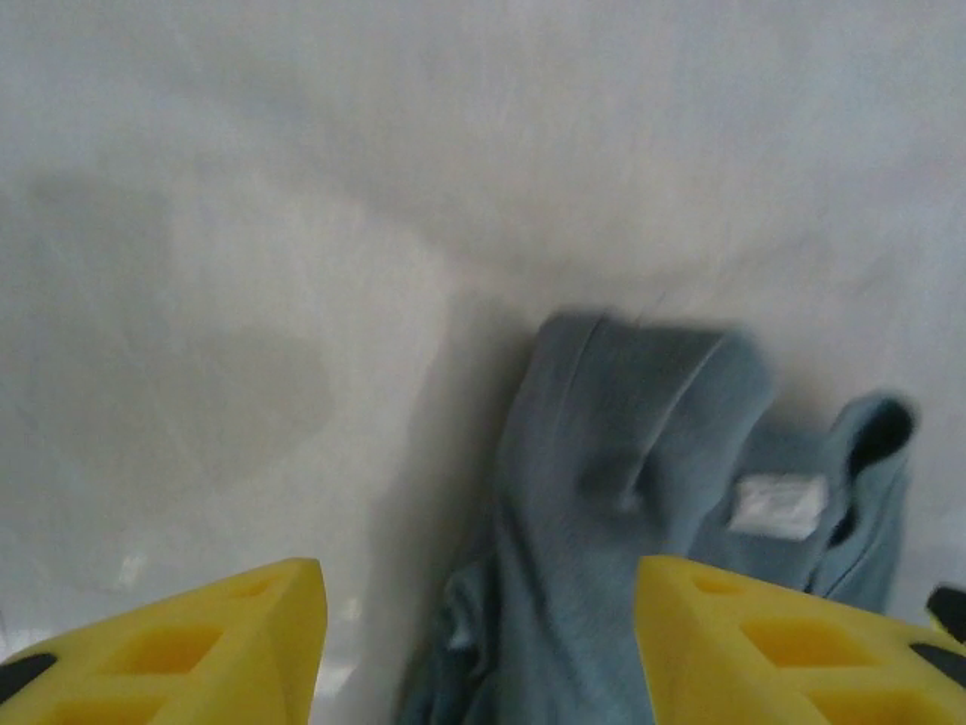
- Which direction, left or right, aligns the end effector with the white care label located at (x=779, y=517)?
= right
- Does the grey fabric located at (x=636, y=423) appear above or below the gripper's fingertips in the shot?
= above
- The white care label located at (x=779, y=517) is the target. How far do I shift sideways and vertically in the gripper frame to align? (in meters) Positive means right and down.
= (0.090, 0.045)
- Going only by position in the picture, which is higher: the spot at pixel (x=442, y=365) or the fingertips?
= the spot at pixel (x=442, y=365)
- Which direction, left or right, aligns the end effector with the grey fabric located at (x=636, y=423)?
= right
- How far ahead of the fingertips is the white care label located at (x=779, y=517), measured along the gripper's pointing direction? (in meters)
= 0.069
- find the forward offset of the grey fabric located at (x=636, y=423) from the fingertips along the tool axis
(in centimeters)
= 5.0
